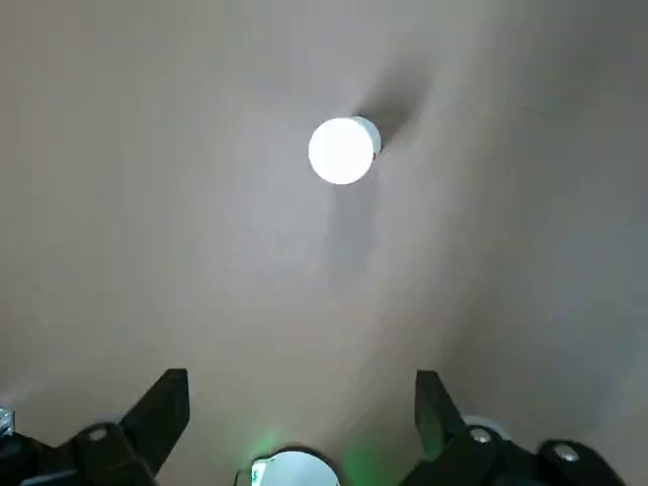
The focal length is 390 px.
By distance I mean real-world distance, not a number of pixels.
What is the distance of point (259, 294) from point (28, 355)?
52.3 centimetres

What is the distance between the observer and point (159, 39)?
1.741 ft

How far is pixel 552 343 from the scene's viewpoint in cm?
56.3

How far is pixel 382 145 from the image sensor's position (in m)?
0.519

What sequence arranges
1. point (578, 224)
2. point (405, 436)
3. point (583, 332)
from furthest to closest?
1. point (405, 436)
2. point (583, 332)
3. point (578, 224)

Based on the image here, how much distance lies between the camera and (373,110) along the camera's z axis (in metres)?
0.509

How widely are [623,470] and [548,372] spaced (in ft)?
0.687

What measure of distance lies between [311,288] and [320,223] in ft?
0.345

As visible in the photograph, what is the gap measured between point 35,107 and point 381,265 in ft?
1.898

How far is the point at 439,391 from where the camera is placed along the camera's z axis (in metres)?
0.120

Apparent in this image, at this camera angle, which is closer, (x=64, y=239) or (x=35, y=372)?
(x=64, y=239)

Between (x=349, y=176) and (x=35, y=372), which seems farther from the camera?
(x=35, y=372)

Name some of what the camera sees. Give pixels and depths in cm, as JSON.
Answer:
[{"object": "oil pot", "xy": [343, 150], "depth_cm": 36.0}]

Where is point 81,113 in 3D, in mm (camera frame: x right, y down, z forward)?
(-368, -203, 586)

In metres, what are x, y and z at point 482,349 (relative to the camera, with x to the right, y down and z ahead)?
(0.235, 0.152, 0.586)

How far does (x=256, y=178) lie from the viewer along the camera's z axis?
0.568 m

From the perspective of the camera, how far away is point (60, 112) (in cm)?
59.2

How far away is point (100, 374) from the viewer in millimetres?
751
